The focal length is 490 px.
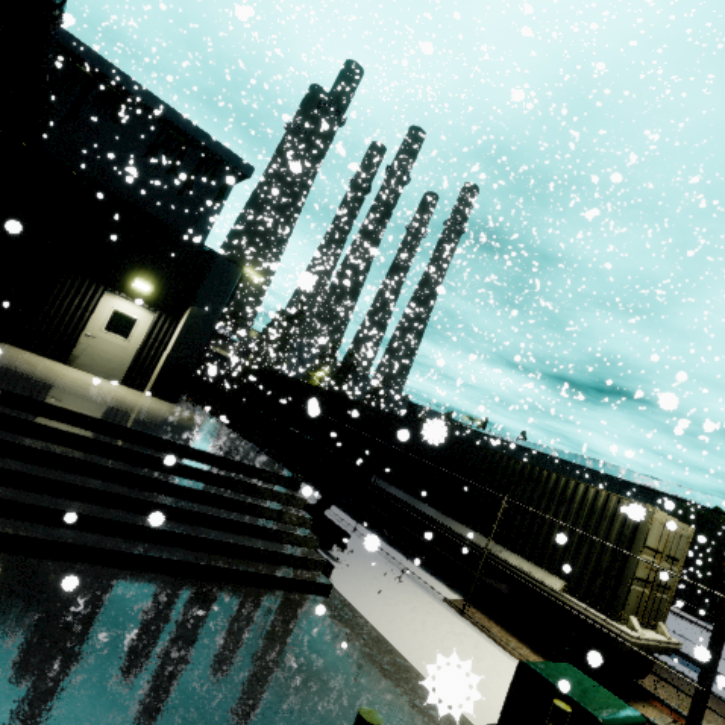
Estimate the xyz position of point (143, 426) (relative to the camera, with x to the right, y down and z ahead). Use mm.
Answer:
(-4378, 1313, 10179)

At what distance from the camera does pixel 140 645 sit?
575 centimetres

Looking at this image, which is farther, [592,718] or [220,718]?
[592,718]

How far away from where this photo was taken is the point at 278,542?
9.89 m

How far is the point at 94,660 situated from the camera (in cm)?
521

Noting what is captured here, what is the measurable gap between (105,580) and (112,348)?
32.4ft

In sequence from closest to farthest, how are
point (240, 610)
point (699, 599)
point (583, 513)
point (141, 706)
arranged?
point (141, 706) → point (240, 610) → point (583, 513) → point (699, 599)

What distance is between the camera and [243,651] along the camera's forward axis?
645 centimetres

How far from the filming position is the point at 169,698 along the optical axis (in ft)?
16.6

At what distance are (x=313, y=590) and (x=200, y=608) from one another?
2705mm

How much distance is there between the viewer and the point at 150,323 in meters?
15.7

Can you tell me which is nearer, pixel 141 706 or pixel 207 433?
pixel 141 706

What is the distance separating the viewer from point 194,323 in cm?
1616

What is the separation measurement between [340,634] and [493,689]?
306cm

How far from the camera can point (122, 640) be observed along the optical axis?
5702 mm

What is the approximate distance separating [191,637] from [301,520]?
14.7 feet

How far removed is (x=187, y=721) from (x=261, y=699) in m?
1.00

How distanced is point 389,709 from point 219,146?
31.4 m

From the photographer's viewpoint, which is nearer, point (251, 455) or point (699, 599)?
point (251, 455)

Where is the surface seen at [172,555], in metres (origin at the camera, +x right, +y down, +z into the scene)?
(-2.94, 3.04, 7.87)

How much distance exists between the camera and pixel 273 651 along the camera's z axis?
6.74 metres

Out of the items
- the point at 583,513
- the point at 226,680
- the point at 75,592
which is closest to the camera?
the point at 226,680

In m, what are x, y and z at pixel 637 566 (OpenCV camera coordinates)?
(6.08, 4.50, 10.29)
